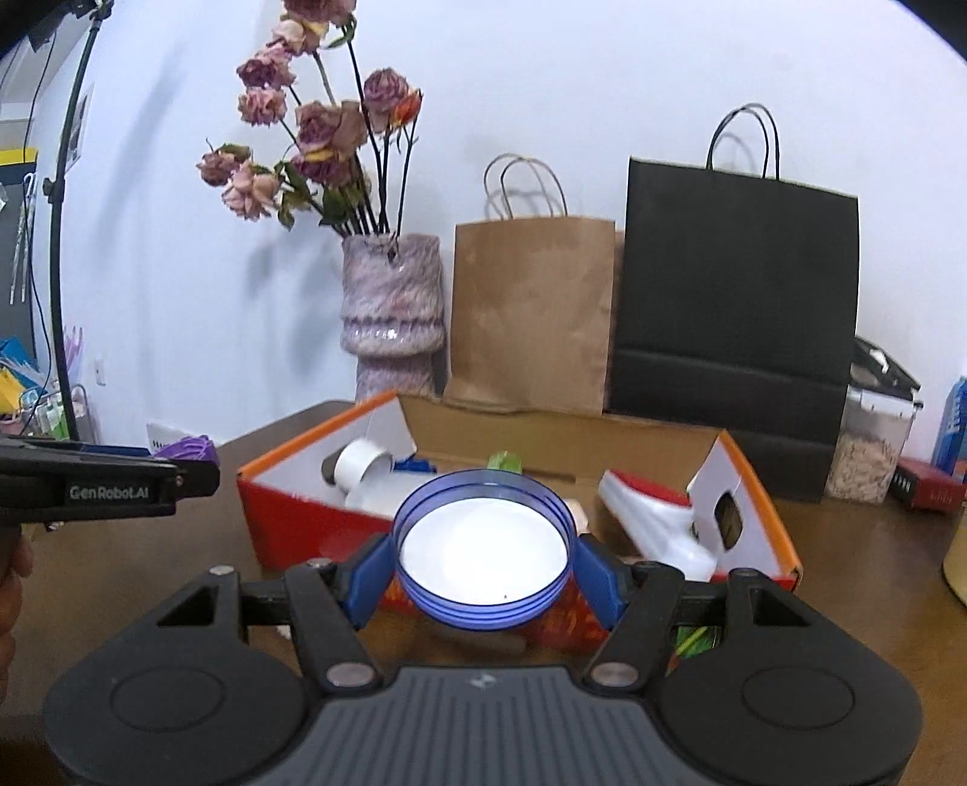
### Someone says the white roll is nearer to the camera than the blue lid. Are they right?
No

### If the box @ (297, 517) were pushed directly toward the centre of the photo, which way would it move in the image, right or left?
Right

### The box @ (297, 517) would linger in the frame longest under a pan in which direction, right or left?
Left

### If two balls were rolled at equal speed straight from the camera, one to the blue lid and one to the white roll, which object would be hit later, the white roll or the blue lid?
The white roll

